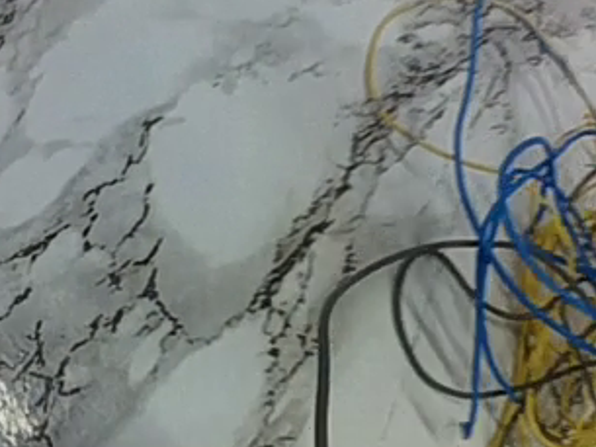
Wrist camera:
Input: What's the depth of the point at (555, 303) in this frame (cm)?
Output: Roughly 21.9 cm.
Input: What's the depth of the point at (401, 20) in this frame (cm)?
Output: Roughly 20.4 cm.
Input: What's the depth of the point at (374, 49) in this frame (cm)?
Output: Roughly 19.5 cm.
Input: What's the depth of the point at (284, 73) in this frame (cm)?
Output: Roughly 17.7 cm.
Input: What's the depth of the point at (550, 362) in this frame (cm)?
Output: Roughly 20.7 cm.
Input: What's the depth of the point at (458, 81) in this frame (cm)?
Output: Roughly 21.3 cm.
